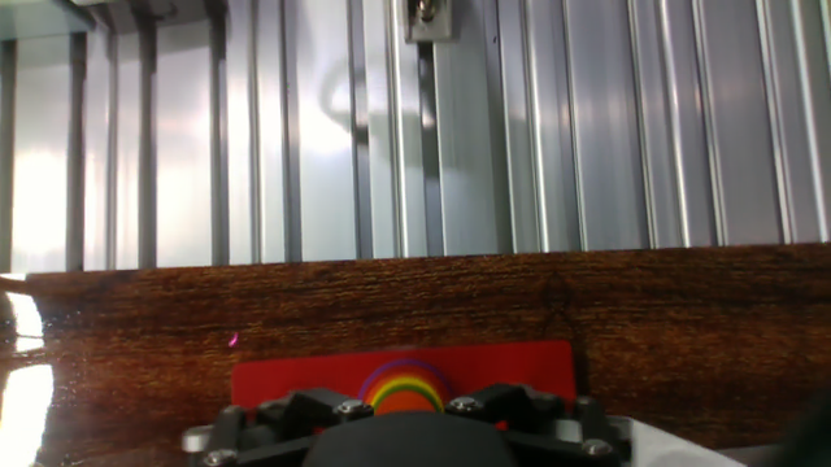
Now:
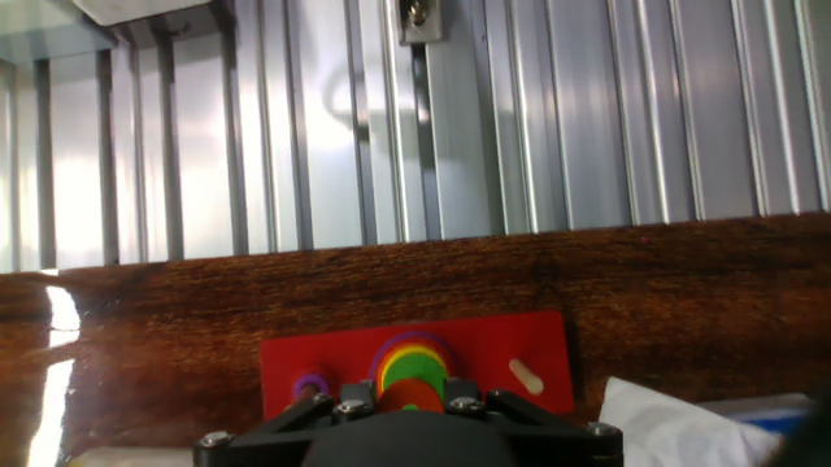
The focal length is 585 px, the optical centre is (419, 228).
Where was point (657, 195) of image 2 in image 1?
[678, 216]
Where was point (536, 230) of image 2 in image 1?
[548, 250]
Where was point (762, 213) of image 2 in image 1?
[788, 240]
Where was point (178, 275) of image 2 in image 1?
[149, 285]
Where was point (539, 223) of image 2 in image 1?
[551, 244]
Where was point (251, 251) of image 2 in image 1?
[232, 261]
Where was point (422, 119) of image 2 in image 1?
[427, 124]
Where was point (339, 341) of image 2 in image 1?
[326, 366]
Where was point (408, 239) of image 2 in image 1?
[407, 255]
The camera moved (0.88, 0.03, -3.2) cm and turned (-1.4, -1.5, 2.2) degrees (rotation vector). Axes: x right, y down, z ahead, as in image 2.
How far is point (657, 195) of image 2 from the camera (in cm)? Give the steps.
Match in image 1: (678, 216)
Lens distortion: small
Corrected for the turn = (678, 216) rotated by (1.4, 1.5, -2.2) degrees = (696, 191)
Disparity in x = 696 - 657 = 39 px
Pixels from centre = 696 - 419 = 277 px
Depth = (focal length * move right - pixels from centre * move ahead) / disparity = (585 * 0.88 - 277 * (-3.2)) / 39 = (514.8 - (-886.4)) / 39 = 1401.2 / 39 = 35.9 cm
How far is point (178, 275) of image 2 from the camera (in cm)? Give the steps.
Match in image 1: (149, 285)
Lens distortion: small
Corrected for the turn = (149, 285) rotated by (1.4, 1.5, -2.2) degrees = (170, 280)
Disparity in x = 170 - 178 = -8 px, too small to triangulate
Estimated depth: about 35.3 cm
